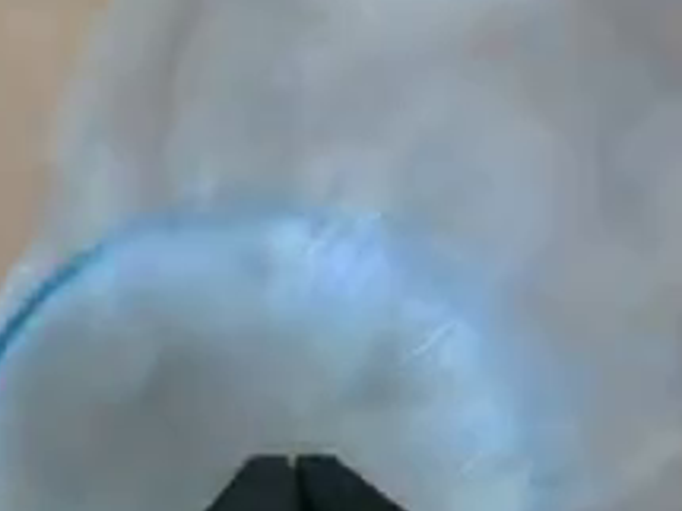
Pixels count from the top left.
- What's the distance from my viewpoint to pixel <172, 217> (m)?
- It's about 0.231 m away.
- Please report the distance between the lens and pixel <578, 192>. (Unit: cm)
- The camera is 25.0 cm from pixel <578, 192>.
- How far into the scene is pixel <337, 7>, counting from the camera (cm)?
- 23.7 cm.
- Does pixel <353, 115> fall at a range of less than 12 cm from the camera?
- Nope
